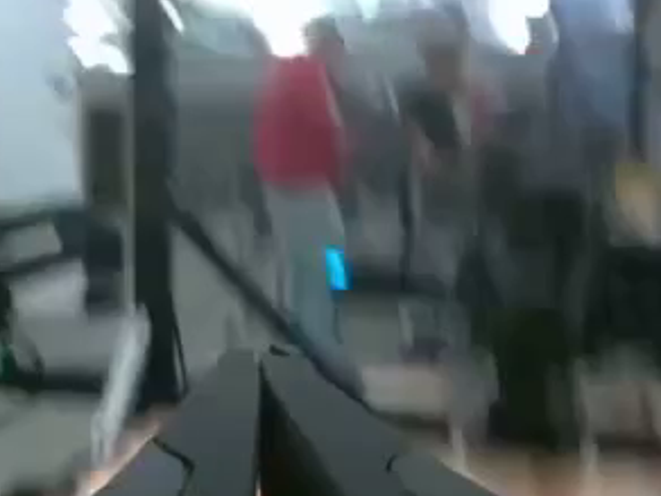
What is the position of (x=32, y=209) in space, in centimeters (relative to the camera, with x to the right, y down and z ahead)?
(-39.7, -5.2, 92.9)

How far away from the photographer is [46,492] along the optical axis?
1.826 ft

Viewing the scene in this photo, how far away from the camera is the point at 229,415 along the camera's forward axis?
0.080 m

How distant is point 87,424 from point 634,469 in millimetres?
520

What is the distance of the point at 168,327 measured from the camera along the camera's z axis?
2.475 feet

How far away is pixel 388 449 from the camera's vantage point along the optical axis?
7.5 cm

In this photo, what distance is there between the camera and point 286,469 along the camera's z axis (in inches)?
3.29

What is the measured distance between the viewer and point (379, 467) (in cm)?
7.1

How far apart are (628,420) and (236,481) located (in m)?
0.759

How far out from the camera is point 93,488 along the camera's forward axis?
0.589 m

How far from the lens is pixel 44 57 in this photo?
251.6cm

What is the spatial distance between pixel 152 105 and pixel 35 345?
0.353 metres

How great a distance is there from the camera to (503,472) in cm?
66.1

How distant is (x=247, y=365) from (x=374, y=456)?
0.099 feet

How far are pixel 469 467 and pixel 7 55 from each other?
2.402 metres

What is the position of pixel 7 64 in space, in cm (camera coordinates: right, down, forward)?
(-116.6, -66.9, 249.8)

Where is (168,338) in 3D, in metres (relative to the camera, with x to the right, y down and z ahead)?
(-0.171, 0.096, 0.758)
